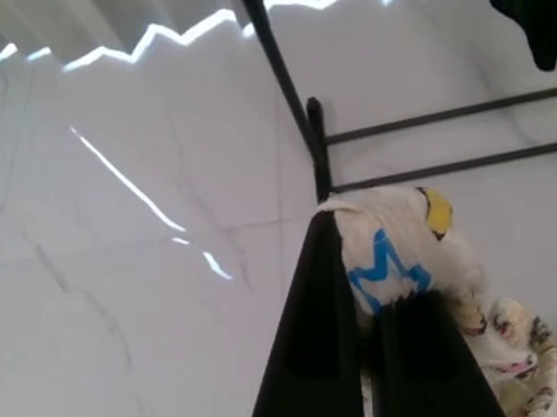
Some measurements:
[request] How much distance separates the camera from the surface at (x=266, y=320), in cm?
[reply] 105.8 centimetres
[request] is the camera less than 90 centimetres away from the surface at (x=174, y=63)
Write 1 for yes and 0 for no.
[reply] 0
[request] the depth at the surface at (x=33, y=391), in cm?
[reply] 111.9 centimetres
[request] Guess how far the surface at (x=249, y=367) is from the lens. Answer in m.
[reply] 1.025 metres
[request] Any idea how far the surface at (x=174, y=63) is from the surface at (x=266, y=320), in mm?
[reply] 809 millimetres
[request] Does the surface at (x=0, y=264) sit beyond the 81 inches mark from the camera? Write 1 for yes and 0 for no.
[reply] 0
